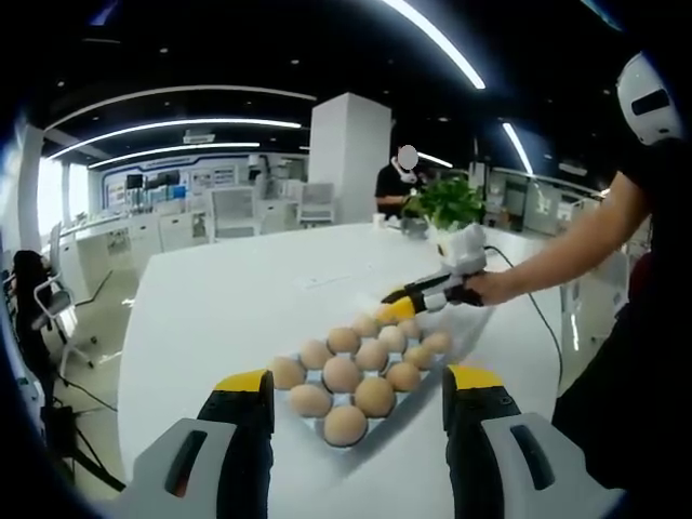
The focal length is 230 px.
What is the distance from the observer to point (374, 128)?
344.1cm

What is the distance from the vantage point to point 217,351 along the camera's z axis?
0.302 meters

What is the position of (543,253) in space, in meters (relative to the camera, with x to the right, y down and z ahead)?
(0.304, -0.017, 0.277)

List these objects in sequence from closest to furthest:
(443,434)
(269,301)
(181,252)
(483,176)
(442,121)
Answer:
(443,434)
(269,301)
(181,252)
(483,176)
(442,121)

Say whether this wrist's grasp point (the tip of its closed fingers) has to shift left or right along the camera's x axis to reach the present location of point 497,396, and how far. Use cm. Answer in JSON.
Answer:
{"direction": "right", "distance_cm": 6.1}

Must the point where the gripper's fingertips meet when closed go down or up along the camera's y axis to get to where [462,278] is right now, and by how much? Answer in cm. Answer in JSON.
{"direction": "up", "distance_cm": 2.8}

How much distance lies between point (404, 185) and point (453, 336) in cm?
154.7

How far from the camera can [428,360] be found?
0.265 meters

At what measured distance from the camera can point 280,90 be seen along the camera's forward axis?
2987mm

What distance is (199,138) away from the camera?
14.559 feet

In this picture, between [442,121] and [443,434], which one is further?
[442,121]

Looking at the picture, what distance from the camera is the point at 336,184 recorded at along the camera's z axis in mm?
3484

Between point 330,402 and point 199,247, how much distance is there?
2.984ft

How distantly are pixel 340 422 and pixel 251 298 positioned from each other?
375 mm

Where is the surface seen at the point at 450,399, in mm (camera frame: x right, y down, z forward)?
(43, 60, 83)

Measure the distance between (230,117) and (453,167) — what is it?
521.1 cm

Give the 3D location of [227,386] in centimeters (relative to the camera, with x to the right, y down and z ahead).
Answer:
(-5.8, 5.6, 8.3)

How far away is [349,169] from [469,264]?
3418mm

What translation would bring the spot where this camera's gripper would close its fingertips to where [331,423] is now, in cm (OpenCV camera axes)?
(-1.9, 9.9, 5.3)

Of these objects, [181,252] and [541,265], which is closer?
[541,265]

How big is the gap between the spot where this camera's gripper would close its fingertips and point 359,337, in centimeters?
20.2

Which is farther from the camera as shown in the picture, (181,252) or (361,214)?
(361,214)

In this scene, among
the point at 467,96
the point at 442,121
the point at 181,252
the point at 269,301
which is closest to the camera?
the point at 269,301

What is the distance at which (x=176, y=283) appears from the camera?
1.641ft

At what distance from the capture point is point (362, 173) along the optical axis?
11.686ft

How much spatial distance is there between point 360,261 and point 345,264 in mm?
65

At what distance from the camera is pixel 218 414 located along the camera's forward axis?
6.3cm
